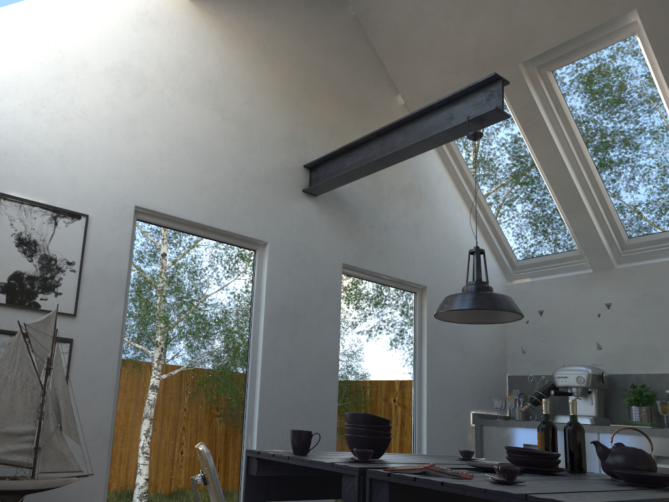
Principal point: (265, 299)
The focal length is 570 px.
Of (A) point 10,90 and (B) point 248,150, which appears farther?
(B) point 248,150

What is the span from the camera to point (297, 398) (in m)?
3.93

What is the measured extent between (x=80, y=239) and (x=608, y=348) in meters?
4.23

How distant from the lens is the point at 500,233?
5.44 metres

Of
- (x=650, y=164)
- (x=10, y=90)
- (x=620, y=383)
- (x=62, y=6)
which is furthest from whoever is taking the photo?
(x=620, y=383)

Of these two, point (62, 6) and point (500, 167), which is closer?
point (62, 6)

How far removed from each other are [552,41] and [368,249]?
6.34 feet

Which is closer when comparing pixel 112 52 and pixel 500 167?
pixel 112 52

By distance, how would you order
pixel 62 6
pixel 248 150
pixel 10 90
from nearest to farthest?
pixel 10 90 < pixel 62 6 < pixel 248 150

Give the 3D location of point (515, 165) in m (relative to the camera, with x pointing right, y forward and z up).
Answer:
(2.19, 4.95, 1.17)

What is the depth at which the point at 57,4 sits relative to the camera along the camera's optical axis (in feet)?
10.8

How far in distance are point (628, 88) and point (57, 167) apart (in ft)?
12.9

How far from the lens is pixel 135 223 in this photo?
11.3 ft

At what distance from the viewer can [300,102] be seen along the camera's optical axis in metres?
4.30

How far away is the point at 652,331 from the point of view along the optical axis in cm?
447

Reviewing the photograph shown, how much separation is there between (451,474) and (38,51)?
299cm

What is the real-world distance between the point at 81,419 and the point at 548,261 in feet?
14.3

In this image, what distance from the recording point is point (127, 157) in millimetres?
3412

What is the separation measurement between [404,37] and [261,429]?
3354 millimetres

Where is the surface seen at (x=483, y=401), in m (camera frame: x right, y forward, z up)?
(1.96, 5.14, -0.91)

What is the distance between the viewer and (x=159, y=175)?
3522mm

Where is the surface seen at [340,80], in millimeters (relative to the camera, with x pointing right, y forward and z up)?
(629, 4578, 1759)

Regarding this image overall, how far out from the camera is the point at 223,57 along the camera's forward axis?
3.92 m
